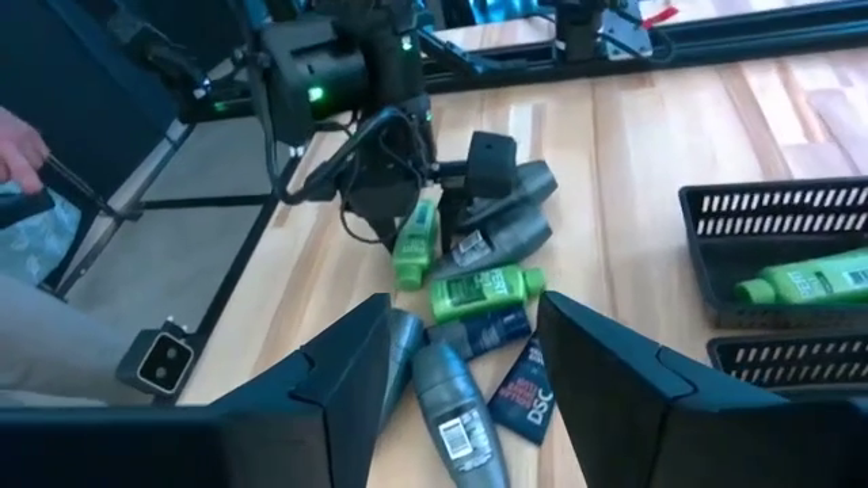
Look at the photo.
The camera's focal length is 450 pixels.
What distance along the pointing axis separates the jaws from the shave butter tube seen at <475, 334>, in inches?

8.1 inches

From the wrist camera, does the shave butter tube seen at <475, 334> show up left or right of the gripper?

right

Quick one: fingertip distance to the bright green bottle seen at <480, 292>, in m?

0.258 metres

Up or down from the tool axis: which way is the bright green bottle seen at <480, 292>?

down

